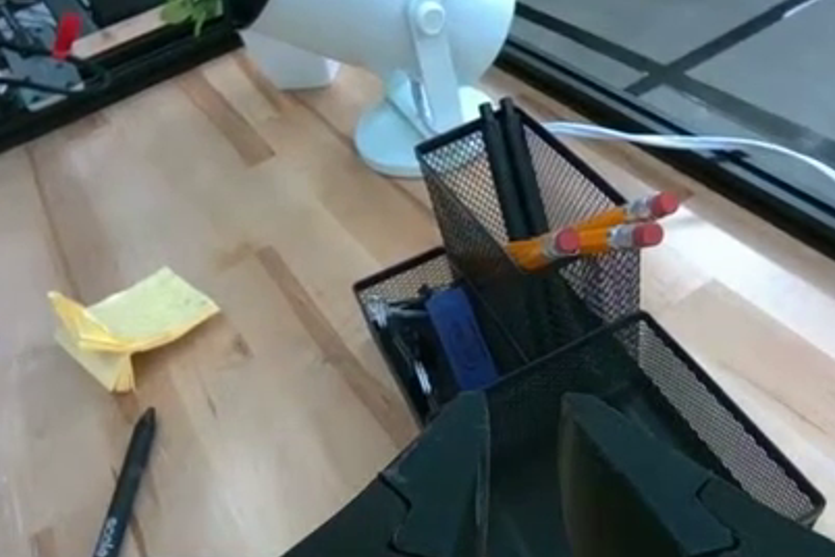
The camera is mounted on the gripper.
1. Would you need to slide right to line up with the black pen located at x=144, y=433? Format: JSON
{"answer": false}
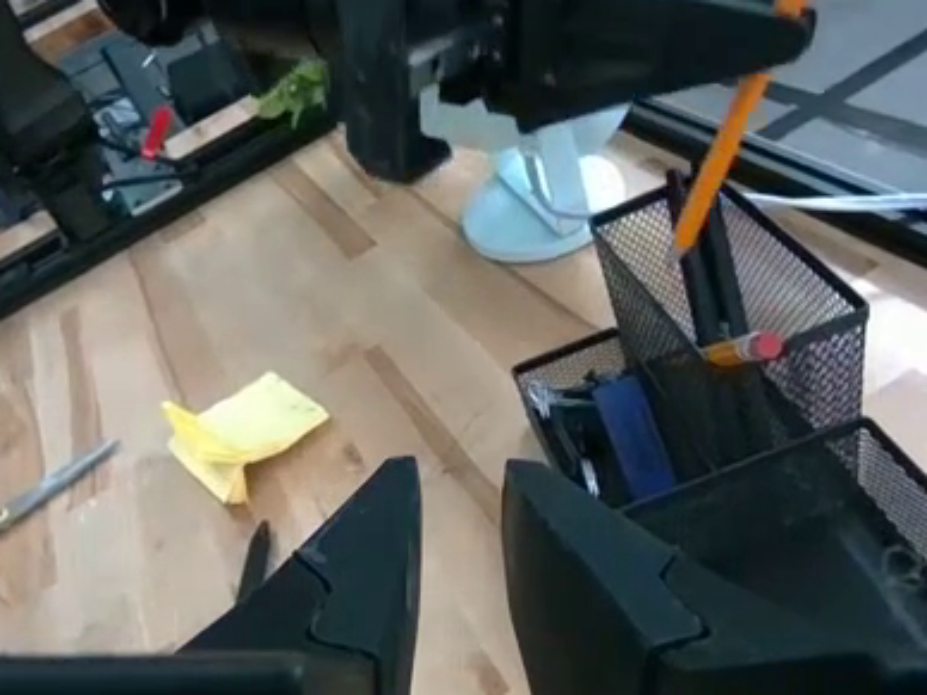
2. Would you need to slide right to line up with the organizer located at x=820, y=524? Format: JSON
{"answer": true}
